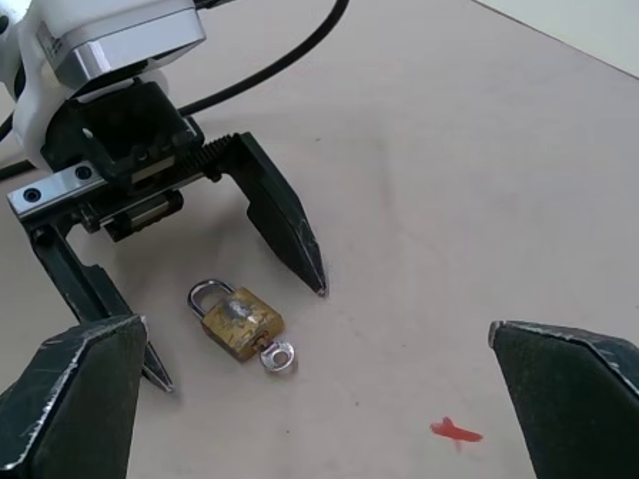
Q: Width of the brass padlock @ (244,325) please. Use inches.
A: roughly 0.9 in
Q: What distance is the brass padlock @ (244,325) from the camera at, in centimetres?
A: roughly 21.4 cm
